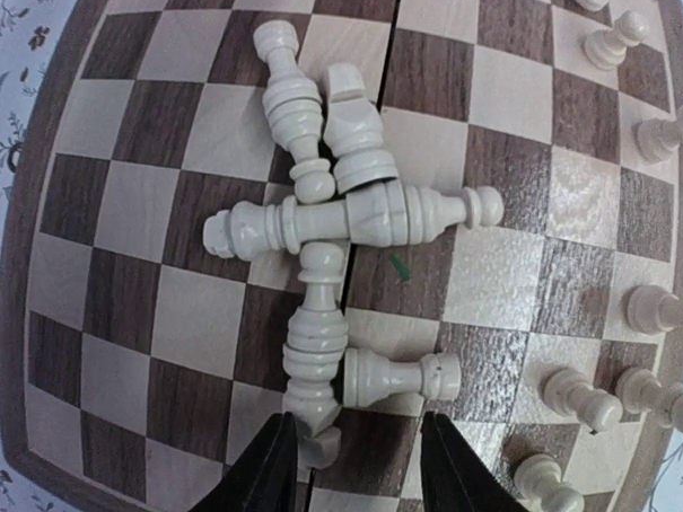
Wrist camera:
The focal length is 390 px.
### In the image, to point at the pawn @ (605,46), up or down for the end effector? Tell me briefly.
To point right at the pawn @ (605,46), the image-frame shift for the gripper is up.

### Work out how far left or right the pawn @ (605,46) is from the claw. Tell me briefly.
To line the gripper up with the pawn @ (605,46), it needs to move 8.9 centimetres right.

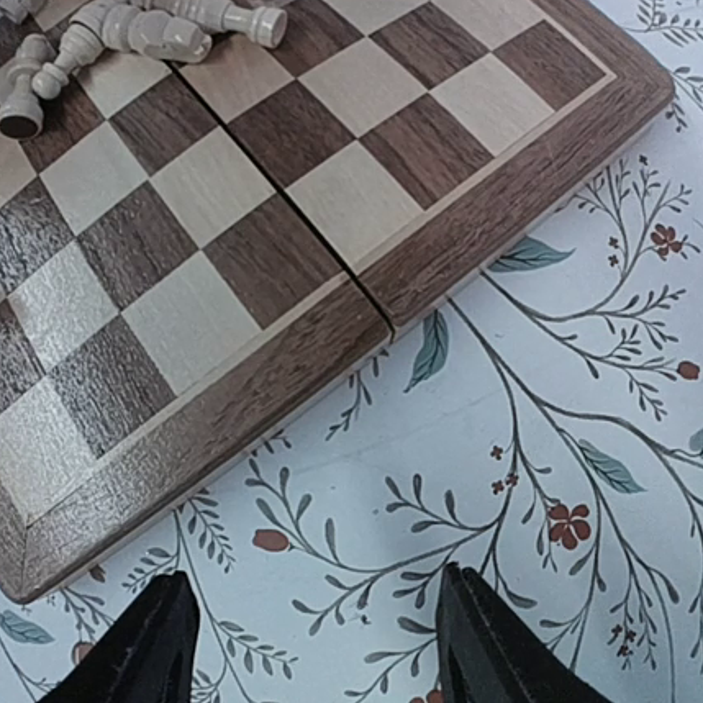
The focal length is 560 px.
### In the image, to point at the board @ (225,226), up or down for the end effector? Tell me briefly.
To point right at the board @ (225,226), the image-frame shift for the gripper is up.

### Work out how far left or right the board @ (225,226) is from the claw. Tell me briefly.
To line the gripper up with the board @ (225,226), it needs to move 2.4 centimetres left.

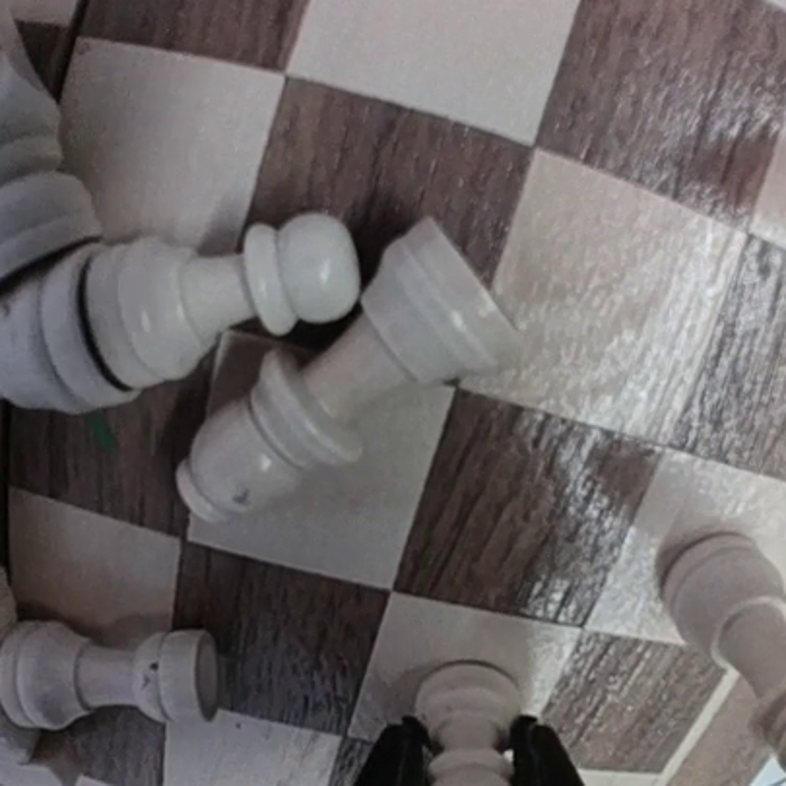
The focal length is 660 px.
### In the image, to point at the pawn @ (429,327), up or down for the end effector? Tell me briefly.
To point right at the pawn @ (429,327), the image-frame shift for the gripper is up.

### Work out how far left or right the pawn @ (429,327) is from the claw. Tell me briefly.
To line the gripper up with the pawn @ (429,327), it needs to move 0.4 centimetres left.

